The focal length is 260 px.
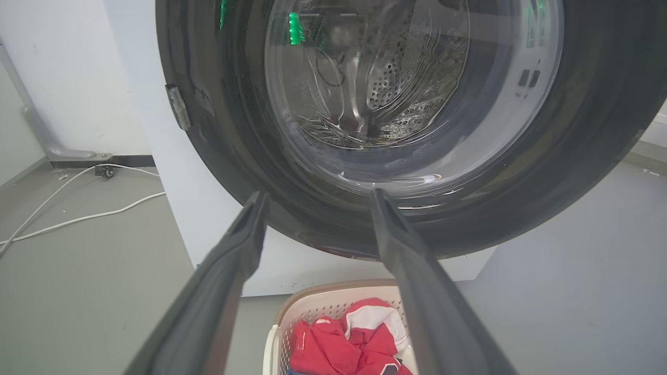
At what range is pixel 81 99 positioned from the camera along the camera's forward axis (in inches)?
31.95

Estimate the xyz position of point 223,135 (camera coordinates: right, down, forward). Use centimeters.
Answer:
(-12.0, -5.1, 28.8)

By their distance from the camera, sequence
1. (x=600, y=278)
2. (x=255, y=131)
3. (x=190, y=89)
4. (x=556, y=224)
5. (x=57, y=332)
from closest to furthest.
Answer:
(x=190, y=89) → (x=255, y=131) → (x=57, y=332) → (x=600, y=278) → (x=556, y=224)

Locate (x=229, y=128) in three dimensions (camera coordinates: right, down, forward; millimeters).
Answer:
(-114, -58, 288)

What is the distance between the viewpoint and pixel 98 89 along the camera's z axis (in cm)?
80.2

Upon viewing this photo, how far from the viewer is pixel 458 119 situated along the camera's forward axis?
38.7 cm

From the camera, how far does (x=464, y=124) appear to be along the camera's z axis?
38.2 cm

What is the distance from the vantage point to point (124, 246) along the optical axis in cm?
66.6

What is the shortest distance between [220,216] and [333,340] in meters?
0.26

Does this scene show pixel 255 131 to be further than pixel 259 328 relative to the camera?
No

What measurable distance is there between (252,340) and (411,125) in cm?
49.2

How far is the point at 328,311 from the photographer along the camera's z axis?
45.0cm

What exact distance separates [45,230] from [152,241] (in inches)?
13.11

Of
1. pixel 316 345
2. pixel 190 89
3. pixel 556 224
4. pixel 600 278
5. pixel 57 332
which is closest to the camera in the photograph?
pixel 190 89

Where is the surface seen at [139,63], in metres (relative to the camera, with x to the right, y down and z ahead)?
(-0.199, -0.122, 0.262)

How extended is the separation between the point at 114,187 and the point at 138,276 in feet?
1.47

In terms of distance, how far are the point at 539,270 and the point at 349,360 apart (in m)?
0.60

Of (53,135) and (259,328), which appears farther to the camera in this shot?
(53,135)

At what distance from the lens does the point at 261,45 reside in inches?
11.05

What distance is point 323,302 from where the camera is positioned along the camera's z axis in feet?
1.44

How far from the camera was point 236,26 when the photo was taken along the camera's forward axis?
0.817 feet

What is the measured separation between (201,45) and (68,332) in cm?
64.3

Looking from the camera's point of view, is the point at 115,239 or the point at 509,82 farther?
the point at 115,239
